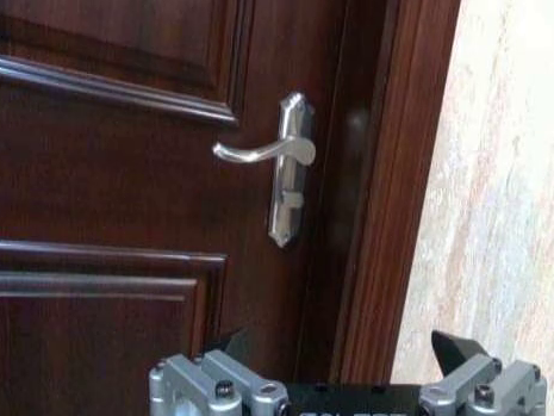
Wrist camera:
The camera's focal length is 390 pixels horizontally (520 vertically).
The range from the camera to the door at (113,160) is 0.453 meters.
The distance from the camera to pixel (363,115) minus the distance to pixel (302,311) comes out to -0.109 meters.
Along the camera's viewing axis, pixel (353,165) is 0.454 meters out.
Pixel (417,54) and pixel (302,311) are 0.300 meters apart.
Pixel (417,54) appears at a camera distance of 0.399 meters.
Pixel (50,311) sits 0.469 meters from the camera.
